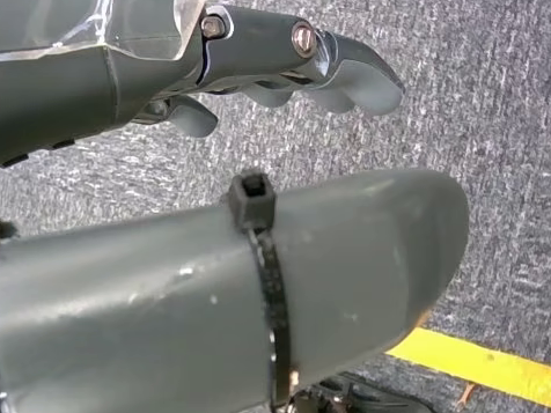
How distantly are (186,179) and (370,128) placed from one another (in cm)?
31.1

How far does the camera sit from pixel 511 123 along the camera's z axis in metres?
0.604

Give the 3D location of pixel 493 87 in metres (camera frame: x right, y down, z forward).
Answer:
(0.267, -0.145, 0.617)

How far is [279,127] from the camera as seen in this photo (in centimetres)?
74.6

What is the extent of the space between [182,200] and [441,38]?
0.454 meters

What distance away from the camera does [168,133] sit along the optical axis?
837 millimetres

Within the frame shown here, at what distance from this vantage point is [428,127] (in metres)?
0.648

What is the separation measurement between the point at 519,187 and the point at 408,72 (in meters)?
0.206

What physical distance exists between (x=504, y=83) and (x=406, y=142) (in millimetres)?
133

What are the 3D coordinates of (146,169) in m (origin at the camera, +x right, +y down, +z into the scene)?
(-0.220, -0.062, 0.854)

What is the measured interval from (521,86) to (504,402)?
1.239 feet

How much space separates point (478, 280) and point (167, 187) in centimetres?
50.1

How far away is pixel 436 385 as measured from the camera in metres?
0.614

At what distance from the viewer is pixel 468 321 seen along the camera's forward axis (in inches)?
23.83

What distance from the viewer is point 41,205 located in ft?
3.176

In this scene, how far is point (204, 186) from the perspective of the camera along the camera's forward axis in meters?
0.802

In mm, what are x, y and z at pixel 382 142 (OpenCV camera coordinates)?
(143, -85, 673)

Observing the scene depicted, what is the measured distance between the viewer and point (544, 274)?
1.881 ft
